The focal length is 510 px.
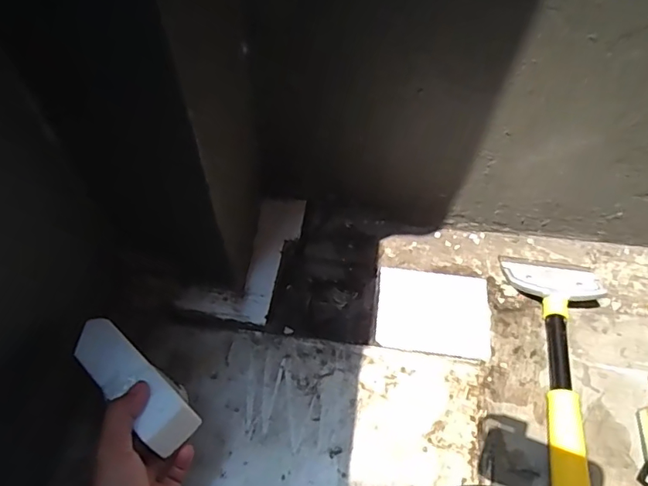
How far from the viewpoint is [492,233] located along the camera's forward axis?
0.615 m

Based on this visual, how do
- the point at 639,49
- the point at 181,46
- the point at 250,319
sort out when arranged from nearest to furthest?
1. the point at 181,46
2. the point at 639,49
3. the point at 250,319

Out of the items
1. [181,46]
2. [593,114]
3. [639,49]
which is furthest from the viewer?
[593,114]

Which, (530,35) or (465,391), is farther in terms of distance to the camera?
(465,391)

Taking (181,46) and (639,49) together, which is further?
(639,49)

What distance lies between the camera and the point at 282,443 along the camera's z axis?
46.1cm

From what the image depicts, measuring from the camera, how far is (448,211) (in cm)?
59.5

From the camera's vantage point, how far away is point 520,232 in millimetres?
608

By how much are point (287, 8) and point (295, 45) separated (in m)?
0.033

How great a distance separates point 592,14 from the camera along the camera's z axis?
38.4cm

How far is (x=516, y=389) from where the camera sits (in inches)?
19.54

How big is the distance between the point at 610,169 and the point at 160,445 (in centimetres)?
48.7

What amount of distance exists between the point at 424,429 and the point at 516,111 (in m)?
0.309

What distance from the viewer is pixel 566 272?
1.793 feet

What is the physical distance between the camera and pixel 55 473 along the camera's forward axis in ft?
1.414

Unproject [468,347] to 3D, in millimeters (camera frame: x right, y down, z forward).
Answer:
(149, 108, 520)

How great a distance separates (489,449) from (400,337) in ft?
0.429

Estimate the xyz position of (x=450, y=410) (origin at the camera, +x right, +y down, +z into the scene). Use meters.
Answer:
(0.121, 0.160, 0.484)

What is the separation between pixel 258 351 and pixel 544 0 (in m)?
0.394

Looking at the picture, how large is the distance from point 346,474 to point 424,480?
0.071 m

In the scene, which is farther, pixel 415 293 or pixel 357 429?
pixel 415 293

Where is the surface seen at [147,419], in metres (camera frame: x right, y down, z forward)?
(-0.123, 0.122, 0.351)

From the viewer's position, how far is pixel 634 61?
0.414 meters
